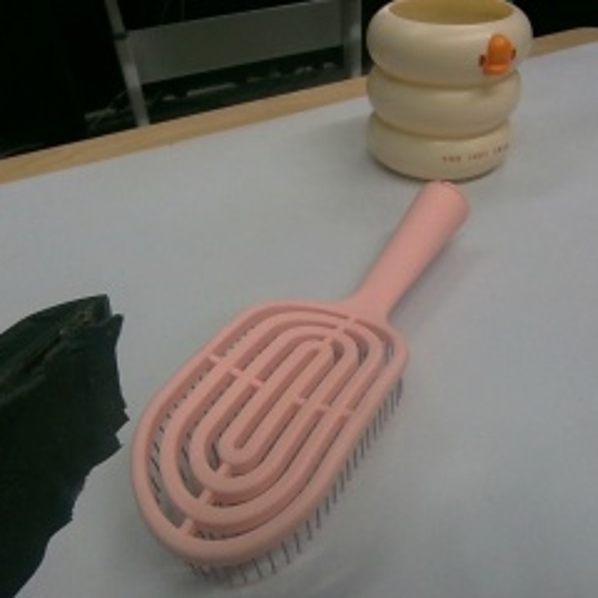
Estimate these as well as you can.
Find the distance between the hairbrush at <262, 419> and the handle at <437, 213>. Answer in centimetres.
15.1

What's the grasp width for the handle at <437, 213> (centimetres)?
2.1

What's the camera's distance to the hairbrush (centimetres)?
18.8

